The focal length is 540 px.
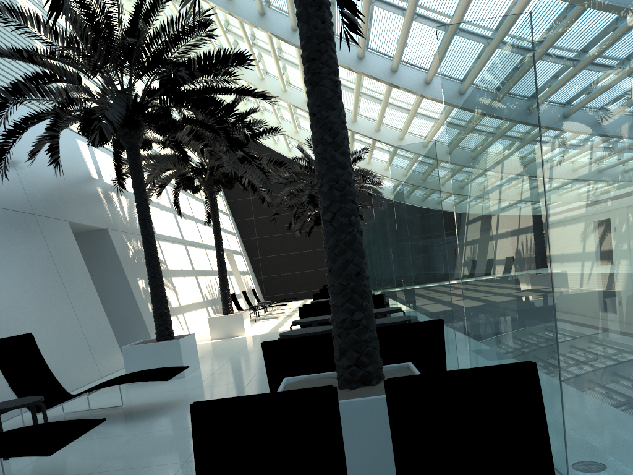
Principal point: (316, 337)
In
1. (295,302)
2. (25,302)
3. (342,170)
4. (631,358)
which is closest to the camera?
(631,358)

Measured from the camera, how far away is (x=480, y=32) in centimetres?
292

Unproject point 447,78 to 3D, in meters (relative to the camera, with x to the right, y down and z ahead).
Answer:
(0.72, -1.42, 2.95)

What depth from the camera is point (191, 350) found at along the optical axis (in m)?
9.65

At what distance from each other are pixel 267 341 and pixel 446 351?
86.9 inches

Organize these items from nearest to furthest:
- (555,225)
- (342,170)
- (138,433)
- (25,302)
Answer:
1. (555,225)
2. (342,170)
3. (138,433)
4. (25,302)

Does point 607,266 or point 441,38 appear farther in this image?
point 441,38

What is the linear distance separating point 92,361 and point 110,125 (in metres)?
4.60

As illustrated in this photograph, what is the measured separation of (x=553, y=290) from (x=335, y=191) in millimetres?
1475

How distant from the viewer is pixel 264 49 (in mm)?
17527

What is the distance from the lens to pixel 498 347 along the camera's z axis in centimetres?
312

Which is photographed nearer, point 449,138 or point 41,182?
point 449,138

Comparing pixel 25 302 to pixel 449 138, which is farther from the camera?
pixel 25 302

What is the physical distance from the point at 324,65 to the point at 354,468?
2.55 meters

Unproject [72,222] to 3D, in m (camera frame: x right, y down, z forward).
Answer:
(-5.22, -2.46, 11.50)

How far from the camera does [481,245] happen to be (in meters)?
3.06

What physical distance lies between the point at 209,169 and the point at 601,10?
13.7m

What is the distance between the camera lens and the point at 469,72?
116 inches

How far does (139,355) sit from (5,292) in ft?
7.26

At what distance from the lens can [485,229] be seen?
120 inches

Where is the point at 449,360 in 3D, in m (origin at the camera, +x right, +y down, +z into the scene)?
(1.48, 0.25, 5.99)

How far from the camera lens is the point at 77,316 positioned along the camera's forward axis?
1026 cm

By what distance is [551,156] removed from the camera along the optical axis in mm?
2868
